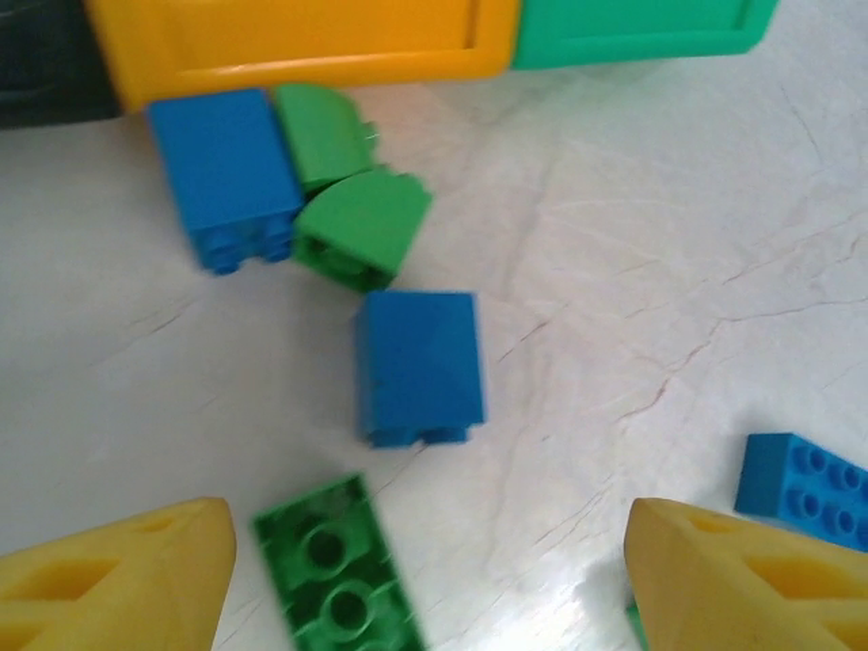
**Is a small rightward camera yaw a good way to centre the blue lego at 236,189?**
No.

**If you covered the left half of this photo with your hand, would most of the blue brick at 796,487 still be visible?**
Yes.

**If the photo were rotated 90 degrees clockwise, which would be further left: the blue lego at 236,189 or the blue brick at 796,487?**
The blue brick.

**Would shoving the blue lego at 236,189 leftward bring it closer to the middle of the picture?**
No.

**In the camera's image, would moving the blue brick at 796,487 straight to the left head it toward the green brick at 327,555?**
Yes.

